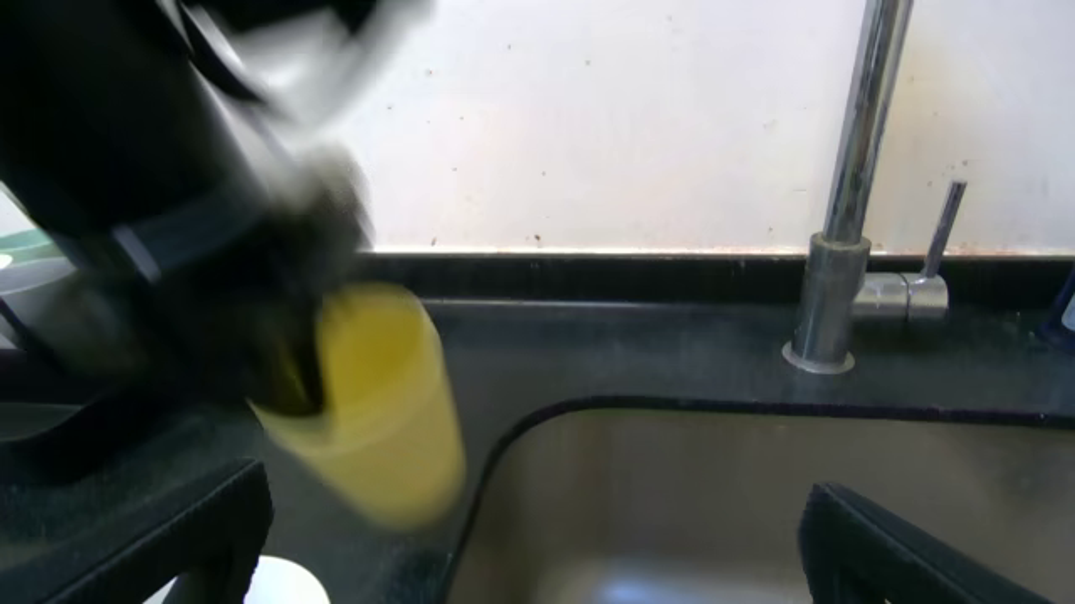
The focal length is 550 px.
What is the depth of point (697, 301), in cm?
48.3
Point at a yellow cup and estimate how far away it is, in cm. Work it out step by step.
Position in the image: (383, 411)
Endpoints: (322, 479), (439, 341)
Span in pixels = sqrt((439 - 322)^2 + (479 - 341)^2) = 181 px
Actual span ≈ 7.8 cm
Distance from the camera = focal length * actual span / span in pixels = 550 * 7.8 / 181 = 23.7 cm
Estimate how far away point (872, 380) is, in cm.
37.5
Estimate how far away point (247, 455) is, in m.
0.353
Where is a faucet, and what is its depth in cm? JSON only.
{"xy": [833, 252], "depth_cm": 35.3}
